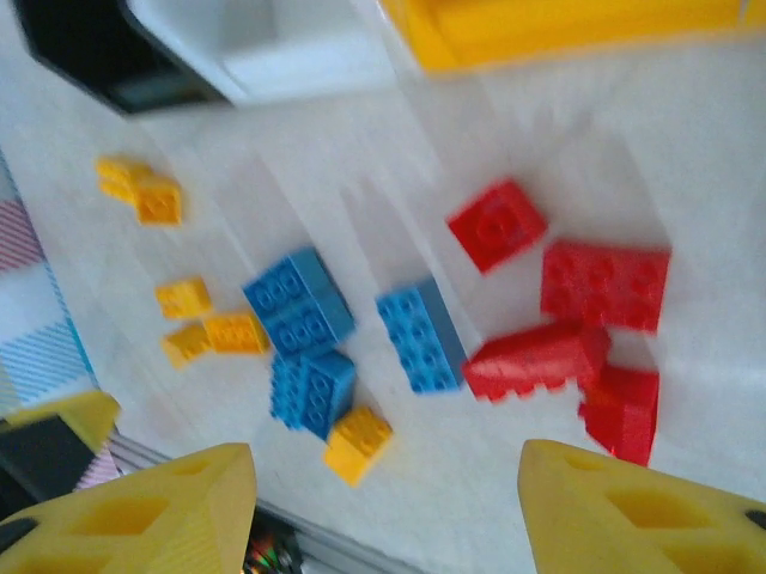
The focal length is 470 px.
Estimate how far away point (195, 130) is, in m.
0.337
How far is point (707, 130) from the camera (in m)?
0.172
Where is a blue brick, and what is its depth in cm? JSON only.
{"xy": [413, 311], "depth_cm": 25.4}
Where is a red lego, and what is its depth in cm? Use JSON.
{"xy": [500, 224], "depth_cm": 20.7}
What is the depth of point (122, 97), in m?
0.308
